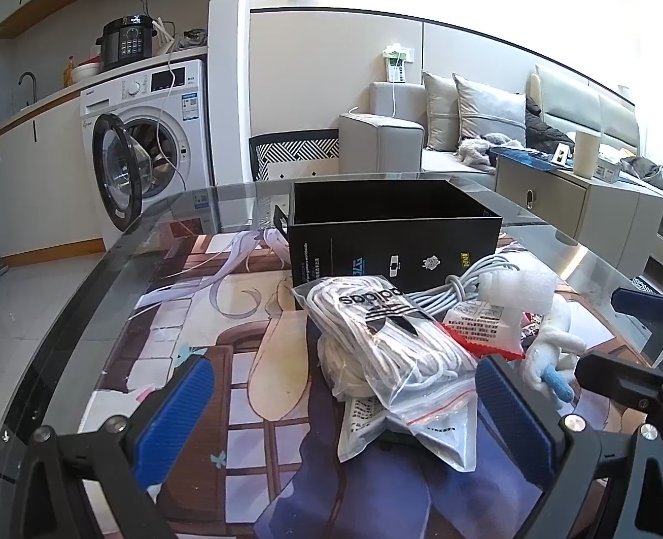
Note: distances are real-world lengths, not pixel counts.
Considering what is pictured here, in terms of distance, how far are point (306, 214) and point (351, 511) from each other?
277mm

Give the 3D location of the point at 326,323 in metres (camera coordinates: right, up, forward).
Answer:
(-0.003, -0.030, 0.174)

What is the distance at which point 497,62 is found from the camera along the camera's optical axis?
1.554m

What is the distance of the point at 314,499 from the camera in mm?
121

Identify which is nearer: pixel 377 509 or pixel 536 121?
pixel 377 509

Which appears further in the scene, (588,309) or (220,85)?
(220,85)

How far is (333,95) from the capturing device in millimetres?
1598

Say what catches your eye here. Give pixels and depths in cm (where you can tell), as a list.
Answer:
- cabinet (577, 203): 63.3 cm
- open black box (394, 233): 22.7 cm
- washing machine (150, 147)
- sofa (441, 161): 127.4 cm

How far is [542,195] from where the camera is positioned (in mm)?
760

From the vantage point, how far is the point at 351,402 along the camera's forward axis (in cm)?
16.0

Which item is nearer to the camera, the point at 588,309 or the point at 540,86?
the point at 588,309

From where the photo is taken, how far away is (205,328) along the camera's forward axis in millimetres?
232

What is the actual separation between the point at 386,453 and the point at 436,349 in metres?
0.063

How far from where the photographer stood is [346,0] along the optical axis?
1318 mm

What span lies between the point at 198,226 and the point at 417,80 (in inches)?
68.56

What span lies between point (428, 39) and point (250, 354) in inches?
80.58

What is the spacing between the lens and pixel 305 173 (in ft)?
5.935

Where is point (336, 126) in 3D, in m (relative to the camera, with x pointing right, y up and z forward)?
(0.023, 0.840, 1.700)
